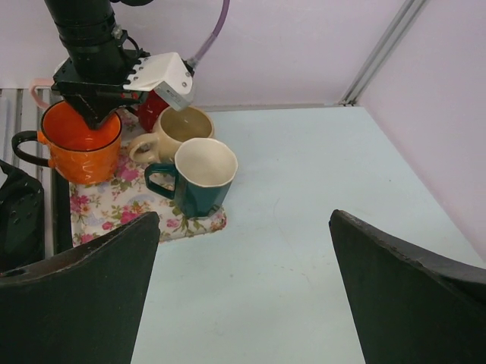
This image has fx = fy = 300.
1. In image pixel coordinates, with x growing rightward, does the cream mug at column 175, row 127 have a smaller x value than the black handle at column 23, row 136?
no
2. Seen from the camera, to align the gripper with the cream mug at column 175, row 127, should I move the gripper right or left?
left
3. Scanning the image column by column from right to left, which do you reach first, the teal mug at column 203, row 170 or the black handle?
the teal mug
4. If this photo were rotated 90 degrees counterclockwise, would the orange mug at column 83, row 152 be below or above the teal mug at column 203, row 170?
below
